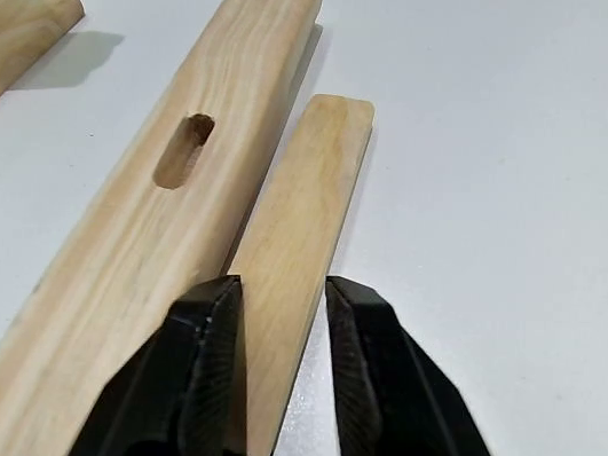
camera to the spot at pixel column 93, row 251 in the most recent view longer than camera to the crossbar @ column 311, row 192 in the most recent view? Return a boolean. false
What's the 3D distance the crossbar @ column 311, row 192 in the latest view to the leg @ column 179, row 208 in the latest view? 0.04 meters
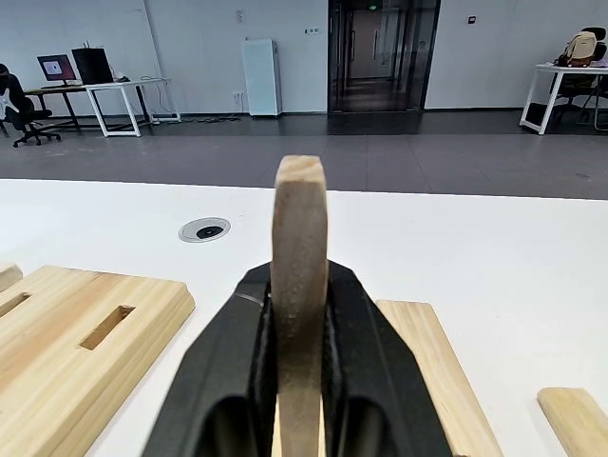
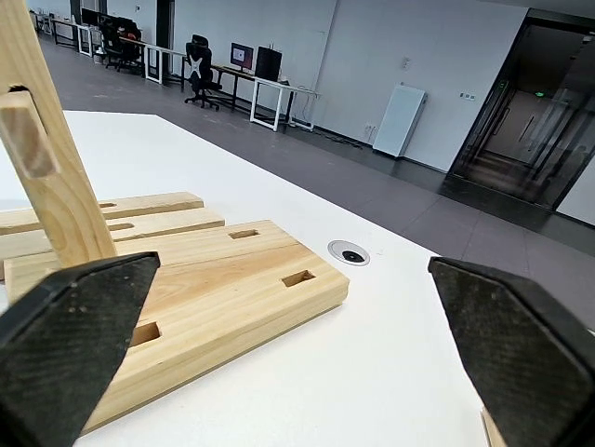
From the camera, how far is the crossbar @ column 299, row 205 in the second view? 0.06 meters
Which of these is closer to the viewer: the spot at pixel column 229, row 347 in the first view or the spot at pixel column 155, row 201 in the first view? the spot at pixel column 229, row 347 in the first view
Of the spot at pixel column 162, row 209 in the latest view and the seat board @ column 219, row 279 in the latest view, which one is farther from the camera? the spot at pixel column 162, row 209 in the latest view
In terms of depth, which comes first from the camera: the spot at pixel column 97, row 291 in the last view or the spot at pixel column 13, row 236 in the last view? the spot at pixel column 97, row 291 in the last view
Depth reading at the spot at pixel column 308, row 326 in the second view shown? 0.07 meters
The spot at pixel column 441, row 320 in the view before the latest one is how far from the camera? 0.20 meters
